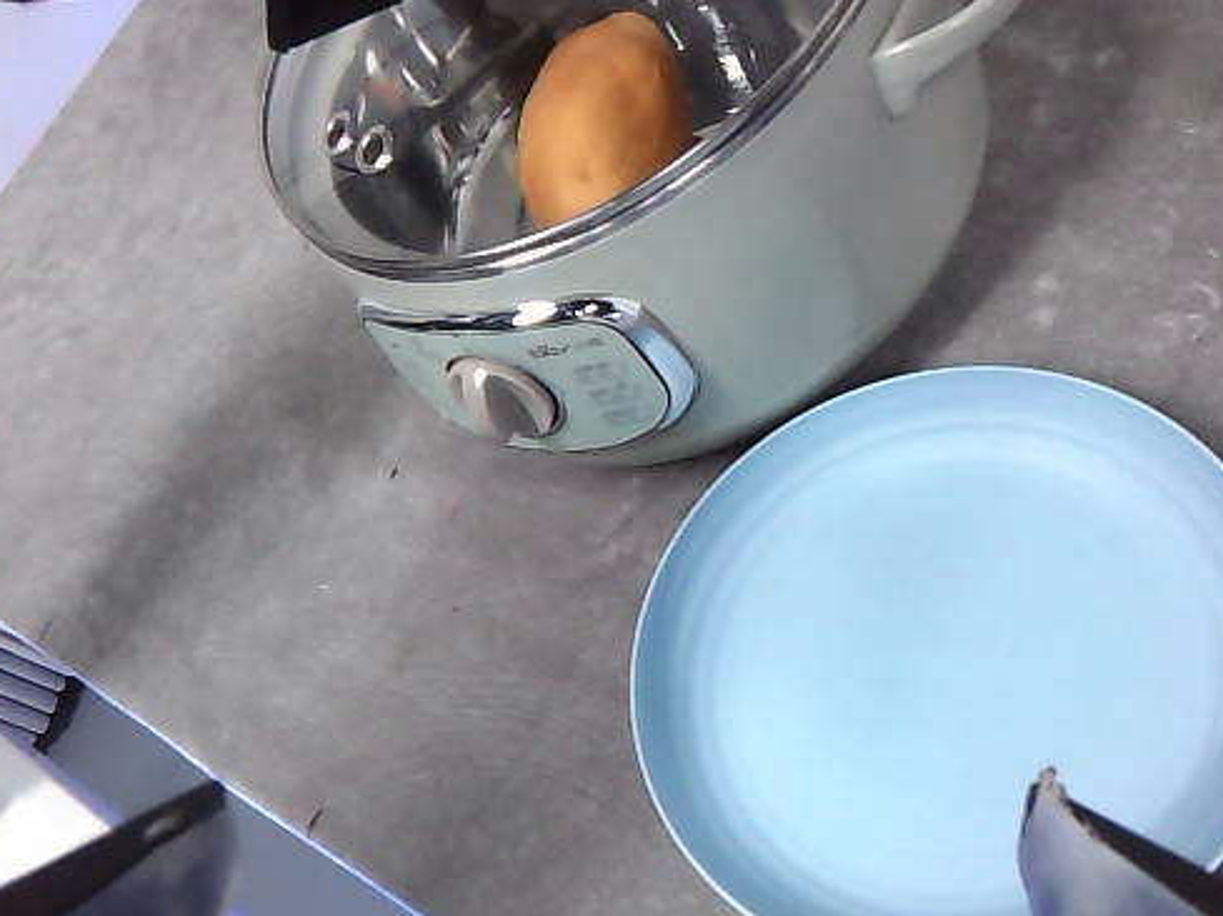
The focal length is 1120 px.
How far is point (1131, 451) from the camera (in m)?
0.358
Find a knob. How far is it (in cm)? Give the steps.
Location: (503, 404)
Edges: (445, 373), (557, 429)
Size in pixels = sqrt((557 - 445)^2 + (429 - 373)^2) = 125 px
Actual size ≈ 4.2 cm
Distance = focal length * actual size / size in pixels = 1120 * 4.2 / 125 = 37.6 cm
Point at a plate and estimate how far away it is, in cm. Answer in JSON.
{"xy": [971, 579], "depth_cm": 37.4}
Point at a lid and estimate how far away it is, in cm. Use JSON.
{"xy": [393, 111], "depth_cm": 46.3}
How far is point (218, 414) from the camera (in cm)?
58.9
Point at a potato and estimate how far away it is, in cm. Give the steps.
Location: (603, 121)
Edges: (518, 152), (682, 70)
Size in pixels = sqrt((682 - 518)^2 + (152 - 70)^2) = 183 px
Actual size ≈ 6.5 cm
Distance = focal length * actual size / size in pixels = 1120 * 6.5 / 183 = 39.8 cm
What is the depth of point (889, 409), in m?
0.395
